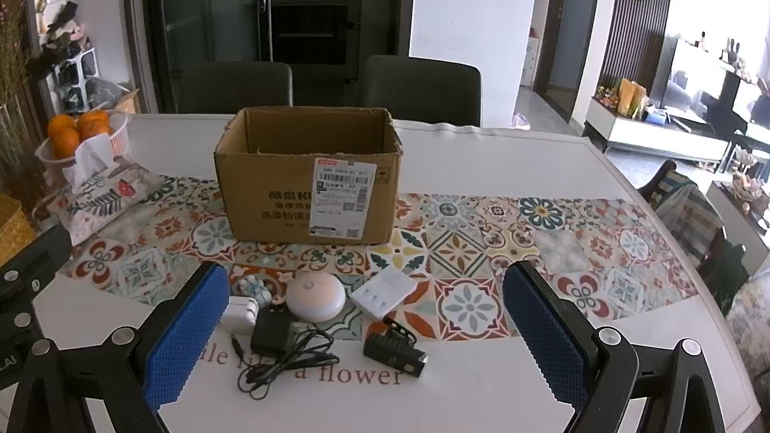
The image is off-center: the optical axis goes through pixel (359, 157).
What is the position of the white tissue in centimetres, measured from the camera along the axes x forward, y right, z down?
(45.9, -47.4, -2.7)
